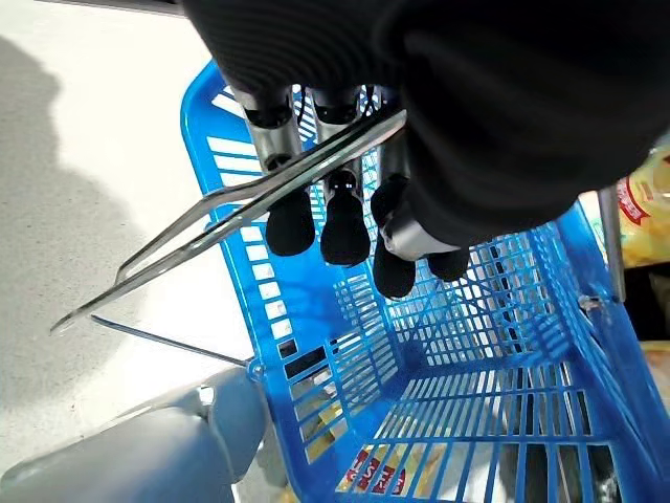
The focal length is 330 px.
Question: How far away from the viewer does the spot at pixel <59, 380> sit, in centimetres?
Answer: About 52.0 cm.

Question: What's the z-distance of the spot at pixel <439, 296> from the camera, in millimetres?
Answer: Approximately 422 mm.

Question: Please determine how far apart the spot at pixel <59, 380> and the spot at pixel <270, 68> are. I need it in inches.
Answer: About 26.0 in apart.

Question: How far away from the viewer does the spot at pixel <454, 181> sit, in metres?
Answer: The depth is 0.063 m.

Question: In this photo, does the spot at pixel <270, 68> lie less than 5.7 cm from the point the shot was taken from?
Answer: No

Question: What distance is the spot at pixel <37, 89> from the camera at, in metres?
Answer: It's 0.560 m away.

